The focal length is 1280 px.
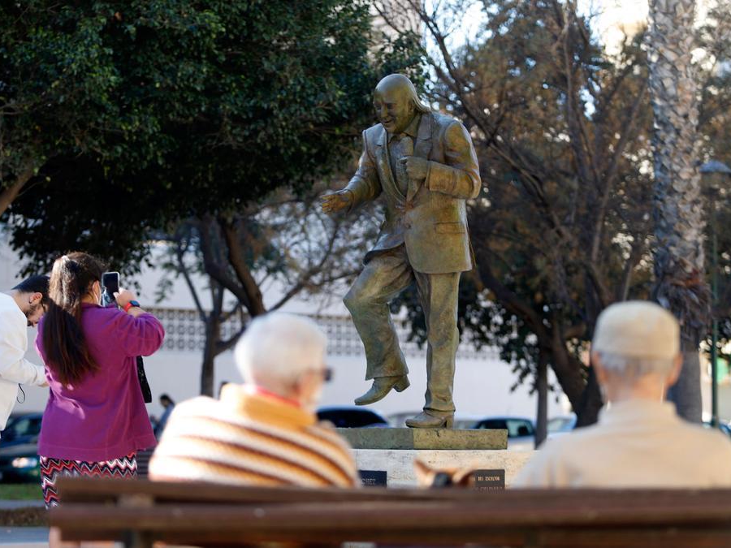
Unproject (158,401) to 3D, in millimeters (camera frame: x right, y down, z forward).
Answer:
(-4896, 3021, 30279)

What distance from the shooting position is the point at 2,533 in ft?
42.8

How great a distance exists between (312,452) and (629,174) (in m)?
17.2

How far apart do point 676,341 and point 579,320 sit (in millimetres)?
21636

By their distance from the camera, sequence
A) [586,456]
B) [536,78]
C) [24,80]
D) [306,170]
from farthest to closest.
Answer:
[536,78] → [306,170] → [24,80] → [586,456]

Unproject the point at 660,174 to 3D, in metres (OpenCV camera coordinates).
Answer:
(3.75, -1.26, 16.41)

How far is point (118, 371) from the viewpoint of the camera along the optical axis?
20.2ft

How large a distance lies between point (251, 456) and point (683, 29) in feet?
45.5

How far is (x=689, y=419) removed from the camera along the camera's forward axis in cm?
1614

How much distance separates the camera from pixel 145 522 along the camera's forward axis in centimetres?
285

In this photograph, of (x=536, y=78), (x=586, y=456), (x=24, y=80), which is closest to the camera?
(x=586, y=456)

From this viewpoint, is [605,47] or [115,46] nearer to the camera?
[115,46]

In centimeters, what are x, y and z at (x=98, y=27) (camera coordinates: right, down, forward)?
(-261, -241, 1248)

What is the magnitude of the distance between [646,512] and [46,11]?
11.2 metres

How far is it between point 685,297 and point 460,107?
4560 mm

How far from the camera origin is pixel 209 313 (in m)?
29.0

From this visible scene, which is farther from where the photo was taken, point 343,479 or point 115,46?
point 115,46

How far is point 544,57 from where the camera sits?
1824 centimetres

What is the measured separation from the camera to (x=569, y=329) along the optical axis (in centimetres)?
2494

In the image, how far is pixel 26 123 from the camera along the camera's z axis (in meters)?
12.8

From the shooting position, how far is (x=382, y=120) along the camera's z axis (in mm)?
7752

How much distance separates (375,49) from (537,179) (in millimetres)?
3574
